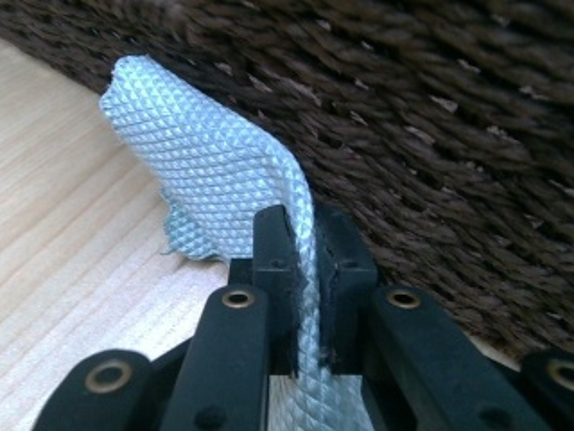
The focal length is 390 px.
Query: How far is the wicker basket located at (460,115) from me, looking through this camera in centimetres? Use a full sentence.
Result: Looking through the camera, the wicker basket located at (460,115) is about 8.4 cm away.
Query: What is the depth value of the spot at (221,164) in centimetres? Use a full sentence.
Result: From where the picture was taken, the spot at (221,164) is about 10.8 cm away.
Query: how far away is the spot at (289,250) from the camera in this shot
Report lengths in centimetres. Use a full sentence.
Result: By my estimate, the spot at (289,250) is 8.3 cm from the camera.
Query: Camera-to-spot at (330,40) range in centimetres? Use a full sentence.
Result: The spot at (330,40) appears at a camera distance of 8.7 cm.
Query: the spot at (210,17) further than 4 cm from cam
Result: yes
Query: Distance from camera: which is greater, the spot at (31,110) or the spot at (210,193)? Use a full sentence.
Result: Comparing the spot at (31,110) with the spot at (210,193), the object at greater depth is the spot at (31,110).
Query: Estimate the distance between the camera and the spot at (399,38). Report lengths in centimetres. Use a full sentence.
Result: The spot at (399,38) lies at roughly 7.8 cm from the camera.
Query: Find the distance between the spot at (330,40) and the wicker basket located at (460,115). Report lengths in centimetres. Use a full sentence.
Result: The spot at (330,40) and the wicker basket located at (460,115) are 3.2 cm apart.
